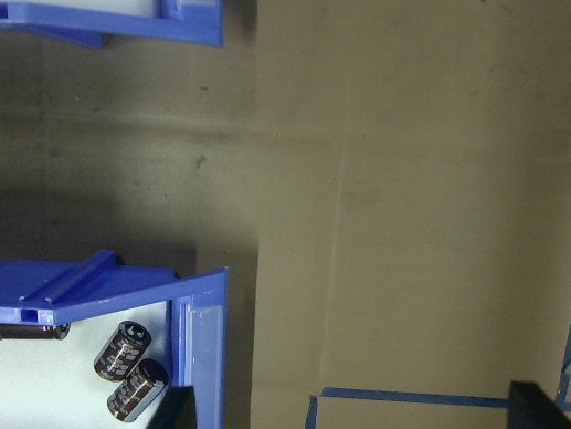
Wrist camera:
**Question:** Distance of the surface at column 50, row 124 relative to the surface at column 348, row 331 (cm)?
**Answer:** Measured point to point, the surface at column 348, row 331 and the surface at column 50, row 124 are 31.6 cm apart.

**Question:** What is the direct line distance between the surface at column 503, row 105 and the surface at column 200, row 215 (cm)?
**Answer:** The 3D distance between the surface at column 503, row 105 and the surface at column 200, row 215 comes to 27.6 cm.

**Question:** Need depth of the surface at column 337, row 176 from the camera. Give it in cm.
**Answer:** In camera coordinates, the surface at column 337, row 176 has a depth of 44.0 cm.

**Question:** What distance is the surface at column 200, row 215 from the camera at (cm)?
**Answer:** The picture puts the surface at column 200, row 215 at a depth of 45.1 cm.

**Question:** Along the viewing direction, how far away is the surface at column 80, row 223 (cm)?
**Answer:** By my estimate, the surface at column 80, row 223 is 45.7 cm from the camera.

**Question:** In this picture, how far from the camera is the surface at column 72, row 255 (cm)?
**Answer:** The distance from the camera to the surface at column 72, row 255 is 46.4 cm.

